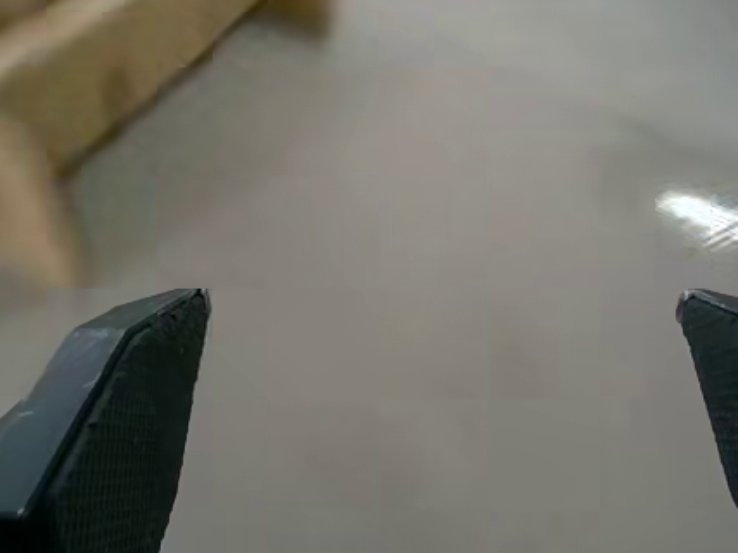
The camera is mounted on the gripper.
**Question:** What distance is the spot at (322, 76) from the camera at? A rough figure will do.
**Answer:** 21cm.

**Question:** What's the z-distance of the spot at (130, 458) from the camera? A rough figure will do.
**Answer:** 7cm.

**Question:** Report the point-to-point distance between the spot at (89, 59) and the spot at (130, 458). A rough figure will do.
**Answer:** 13cm.

